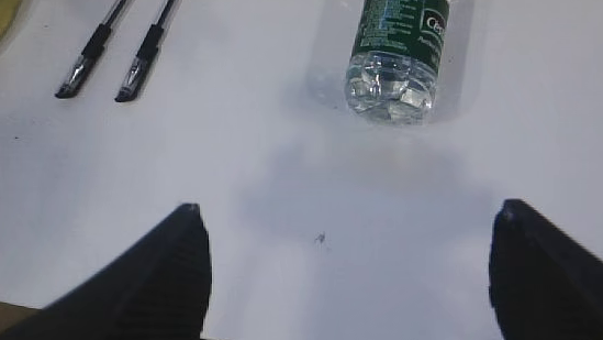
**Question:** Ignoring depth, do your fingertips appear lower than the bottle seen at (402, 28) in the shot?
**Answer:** Yes.

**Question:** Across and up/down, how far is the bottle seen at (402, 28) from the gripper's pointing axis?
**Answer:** Move 4.1 cm right and 2.5 cm down.

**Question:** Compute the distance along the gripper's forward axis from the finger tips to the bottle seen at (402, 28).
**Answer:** About 23.4 cm.

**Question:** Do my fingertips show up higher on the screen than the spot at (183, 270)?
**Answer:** Yes.

